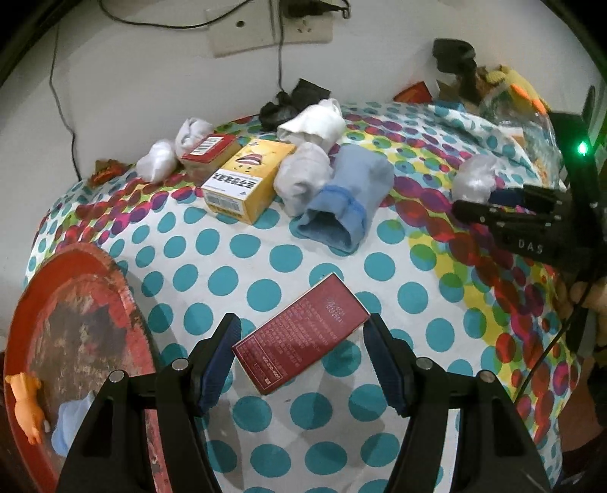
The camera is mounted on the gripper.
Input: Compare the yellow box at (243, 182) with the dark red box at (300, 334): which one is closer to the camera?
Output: the dark red box
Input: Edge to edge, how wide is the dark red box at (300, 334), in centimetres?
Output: 2.8 cm
